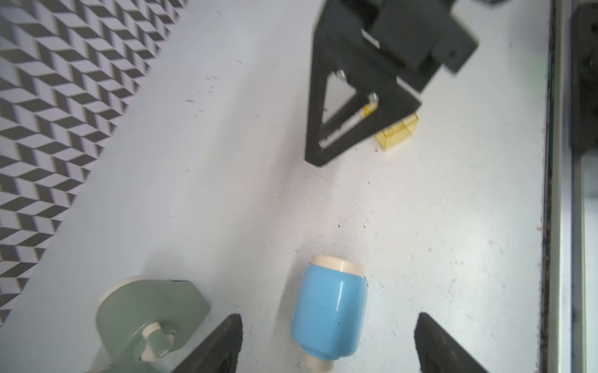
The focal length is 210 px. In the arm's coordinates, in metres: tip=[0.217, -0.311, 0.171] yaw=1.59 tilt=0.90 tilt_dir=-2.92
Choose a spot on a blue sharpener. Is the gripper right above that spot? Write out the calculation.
Blue sharpener: pixel (329, 300)
Going straight down, the gripper lands at: (339, 311)
Error right in the image: about -0.007 m
Error up in the image: about 0.006 m
Image right, in the arm's axes = (cos(yaw), sin(yaw)) = (cos(1.59), sin(1.59)) = (-0.019, 1.000)
Image up, in the arm's axes = (-sin(yaw), cos(yaw)) = (-1.000, -0.019)
Move = error right * image right + error up * image up = -0.007 * (-0.019, 1.000) + 0.006 * (-1.000, -0.019) = (-0.006, -0.007) m
Target = tip + move = (0.217, -0.311) + (-0.006, -0.007) = (0.211, -0.318) m
Length of the move = sqrt((-0.006)^2 + (-0.007)^2) = 0.009 m
Lined up (within 0.02 m)? 0.009 < 0.02, so yes
